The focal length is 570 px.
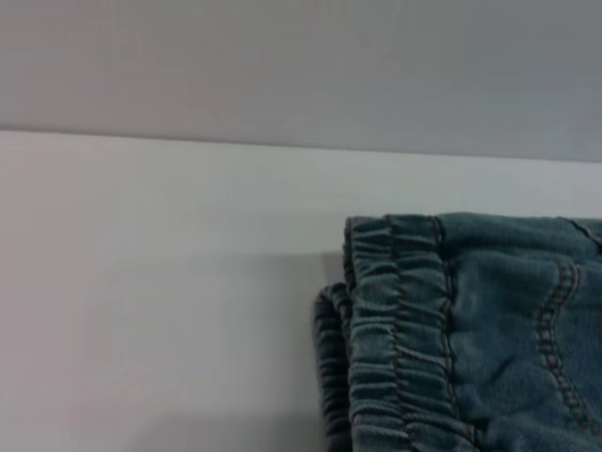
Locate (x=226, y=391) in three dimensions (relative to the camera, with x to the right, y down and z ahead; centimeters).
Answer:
(-2.9, 6.8, 24.0)

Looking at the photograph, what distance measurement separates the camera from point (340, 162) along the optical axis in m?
0.356

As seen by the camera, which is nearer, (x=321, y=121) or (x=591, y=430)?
(x=591, y=430)

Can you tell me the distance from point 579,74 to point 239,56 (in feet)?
0.674

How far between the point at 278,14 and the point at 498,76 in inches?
5.44

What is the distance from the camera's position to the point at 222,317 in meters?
0.265

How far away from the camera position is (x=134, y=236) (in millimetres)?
291

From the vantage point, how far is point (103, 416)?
225 mm

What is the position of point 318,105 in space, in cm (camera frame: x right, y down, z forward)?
(1.4, -7.4, 34.6)

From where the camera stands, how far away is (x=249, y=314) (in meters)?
0.269

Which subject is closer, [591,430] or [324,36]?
[591,430]

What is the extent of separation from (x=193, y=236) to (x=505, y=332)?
6.17 inches

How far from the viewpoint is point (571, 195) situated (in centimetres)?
36.0

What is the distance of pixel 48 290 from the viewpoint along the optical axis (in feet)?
0.865

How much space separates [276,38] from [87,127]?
0.123 metres

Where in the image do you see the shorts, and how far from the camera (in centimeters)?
[470,330], 24.6 centimeters

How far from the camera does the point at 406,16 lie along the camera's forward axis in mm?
308
